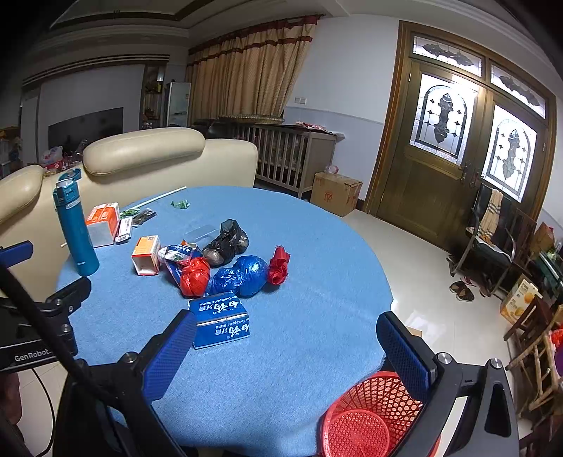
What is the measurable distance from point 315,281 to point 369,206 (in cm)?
230.2

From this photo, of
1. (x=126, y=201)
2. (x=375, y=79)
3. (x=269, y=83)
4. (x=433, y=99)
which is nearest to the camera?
(x=126, y=201)

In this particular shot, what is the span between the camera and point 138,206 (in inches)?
24.05

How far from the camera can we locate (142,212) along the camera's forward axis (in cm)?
56.9

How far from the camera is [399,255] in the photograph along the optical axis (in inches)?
71.55

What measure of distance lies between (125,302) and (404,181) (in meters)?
2.59

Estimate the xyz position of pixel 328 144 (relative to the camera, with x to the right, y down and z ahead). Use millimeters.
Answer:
(494, -1173, 2229)

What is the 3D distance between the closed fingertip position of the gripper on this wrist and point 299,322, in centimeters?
23.8

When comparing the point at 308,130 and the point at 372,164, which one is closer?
the point at 308,130

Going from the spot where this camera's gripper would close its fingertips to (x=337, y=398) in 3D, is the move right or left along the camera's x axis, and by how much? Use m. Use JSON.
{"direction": "right", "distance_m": 0.072}

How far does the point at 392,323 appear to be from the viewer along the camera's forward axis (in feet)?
0.29

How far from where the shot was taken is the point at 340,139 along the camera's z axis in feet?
7.53

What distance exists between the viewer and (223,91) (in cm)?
283.0

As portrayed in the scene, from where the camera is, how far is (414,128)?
5.853 feet

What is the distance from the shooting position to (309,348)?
1.003 ft

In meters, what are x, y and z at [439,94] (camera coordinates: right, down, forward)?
(1.656, -1.649, 1.410)

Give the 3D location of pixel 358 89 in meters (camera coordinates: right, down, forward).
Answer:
(0.852, -1.827, 1.902)

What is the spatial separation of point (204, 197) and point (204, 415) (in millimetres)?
703

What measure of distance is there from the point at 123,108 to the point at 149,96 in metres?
0.57

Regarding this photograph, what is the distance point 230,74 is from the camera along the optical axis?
8.523 feet

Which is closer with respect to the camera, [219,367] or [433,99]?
[219,367]

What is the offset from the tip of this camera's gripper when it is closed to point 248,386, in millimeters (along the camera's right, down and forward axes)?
(-50, 147, 112)

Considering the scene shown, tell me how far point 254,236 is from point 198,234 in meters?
0.15

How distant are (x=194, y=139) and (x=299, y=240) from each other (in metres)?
0.62

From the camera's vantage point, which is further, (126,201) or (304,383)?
(126,201)

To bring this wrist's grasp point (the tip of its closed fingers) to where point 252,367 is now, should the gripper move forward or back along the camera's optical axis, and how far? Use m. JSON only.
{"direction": "forward", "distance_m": 0.139}

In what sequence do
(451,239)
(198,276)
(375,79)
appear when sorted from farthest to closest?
(451,239) → (375,79) → (198,276)
